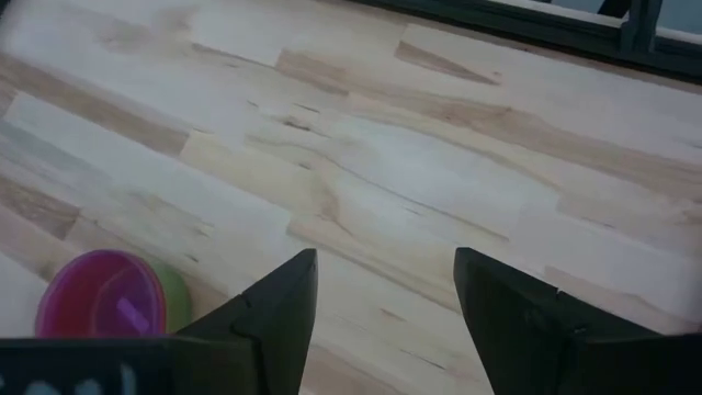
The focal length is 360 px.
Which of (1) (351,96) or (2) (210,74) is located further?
(2) (210,74)

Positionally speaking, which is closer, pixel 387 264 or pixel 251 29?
pixel 387 264

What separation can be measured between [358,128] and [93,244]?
306mm

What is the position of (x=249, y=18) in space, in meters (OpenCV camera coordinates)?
(-0.116, -0.206, 0.400)

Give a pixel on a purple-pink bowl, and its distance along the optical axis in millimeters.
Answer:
(104, 295), 331 millimeters

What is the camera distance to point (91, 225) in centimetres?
38.2

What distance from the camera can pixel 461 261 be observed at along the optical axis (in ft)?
0.335

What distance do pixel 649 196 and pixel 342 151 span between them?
0.257 meters

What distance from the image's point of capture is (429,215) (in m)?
0.311

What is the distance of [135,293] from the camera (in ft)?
1.084

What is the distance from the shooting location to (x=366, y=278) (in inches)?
12.22

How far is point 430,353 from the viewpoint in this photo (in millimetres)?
287

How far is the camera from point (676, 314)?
259 mm

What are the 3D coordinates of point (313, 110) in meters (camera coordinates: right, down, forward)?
(-0.039, -0.090, 0.358)

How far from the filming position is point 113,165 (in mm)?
393

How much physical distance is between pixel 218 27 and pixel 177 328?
326 millimetres

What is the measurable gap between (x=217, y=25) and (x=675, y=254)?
1.603ft

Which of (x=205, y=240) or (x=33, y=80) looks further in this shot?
(x=33, y=80)
